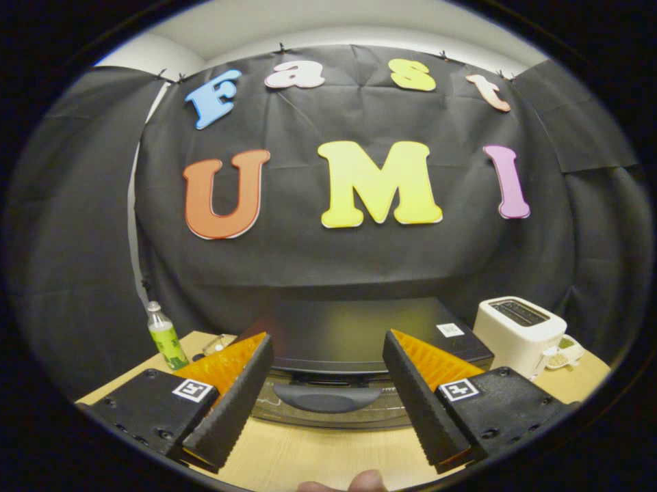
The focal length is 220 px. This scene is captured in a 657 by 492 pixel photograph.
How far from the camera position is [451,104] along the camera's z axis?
585 mm

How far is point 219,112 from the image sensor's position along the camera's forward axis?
642 mm

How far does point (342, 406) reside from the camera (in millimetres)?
160

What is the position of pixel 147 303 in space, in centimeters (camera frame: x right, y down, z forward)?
(-69.4, 24.3, 61.7)

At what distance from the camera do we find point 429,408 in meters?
0.056

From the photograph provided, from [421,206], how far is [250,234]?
491 millimetres

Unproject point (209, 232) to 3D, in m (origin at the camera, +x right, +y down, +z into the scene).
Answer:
(-0.356, -0.049, 0.606)

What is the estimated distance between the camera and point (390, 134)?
2.025 feet

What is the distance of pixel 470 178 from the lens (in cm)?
57.6

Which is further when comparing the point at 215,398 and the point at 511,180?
the point at 511,180

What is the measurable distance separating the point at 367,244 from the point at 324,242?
11.4 cm

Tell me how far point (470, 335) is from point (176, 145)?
3.445ft

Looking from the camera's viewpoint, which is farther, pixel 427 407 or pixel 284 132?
pixel 284 132

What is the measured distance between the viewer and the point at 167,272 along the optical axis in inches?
24.04

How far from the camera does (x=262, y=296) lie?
1.917ft

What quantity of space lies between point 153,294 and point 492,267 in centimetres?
118.0
